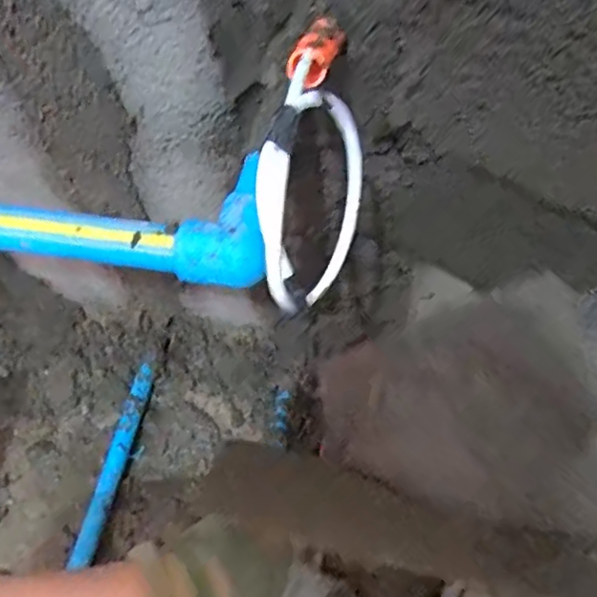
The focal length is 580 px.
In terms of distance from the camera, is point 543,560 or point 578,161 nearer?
point 543,560

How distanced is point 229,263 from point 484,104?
7.73 inches

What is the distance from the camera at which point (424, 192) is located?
1.430ft

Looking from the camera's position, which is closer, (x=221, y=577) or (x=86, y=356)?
(x=221, y=577)

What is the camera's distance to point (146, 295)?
0.674 metres

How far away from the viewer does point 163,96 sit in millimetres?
417

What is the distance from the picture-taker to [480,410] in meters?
0.331

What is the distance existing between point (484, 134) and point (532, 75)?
49mm

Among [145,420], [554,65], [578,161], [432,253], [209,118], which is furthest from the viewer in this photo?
[145,420]

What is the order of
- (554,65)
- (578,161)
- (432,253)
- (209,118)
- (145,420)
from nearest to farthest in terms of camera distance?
1. (554,65)
2. (578,161)
3. (209,118)
4. (432,253)
5. (145,420)

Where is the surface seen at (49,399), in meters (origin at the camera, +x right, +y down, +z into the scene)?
(-0.293, 0.119, 0.682)

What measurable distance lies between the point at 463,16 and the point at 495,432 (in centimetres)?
23.5

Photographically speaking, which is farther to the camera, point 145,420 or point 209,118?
point 145,420

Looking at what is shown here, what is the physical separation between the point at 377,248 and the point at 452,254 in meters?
0.066

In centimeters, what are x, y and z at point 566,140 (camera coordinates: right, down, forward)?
(17.2, -10.2, 37.2)

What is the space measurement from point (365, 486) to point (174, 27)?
30.9cm

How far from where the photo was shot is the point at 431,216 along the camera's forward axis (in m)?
0.455

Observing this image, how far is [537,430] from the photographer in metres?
0.328

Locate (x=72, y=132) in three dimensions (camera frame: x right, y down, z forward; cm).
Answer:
(-18.1, -13.3, 46.4)

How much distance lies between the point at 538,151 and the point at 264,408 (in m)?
0.409

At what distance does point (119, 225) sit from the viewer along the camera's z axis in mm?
320

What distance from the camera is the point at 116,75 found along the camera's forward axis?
1.338 feet

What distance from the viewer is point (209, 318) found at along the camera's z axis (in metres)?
0.686
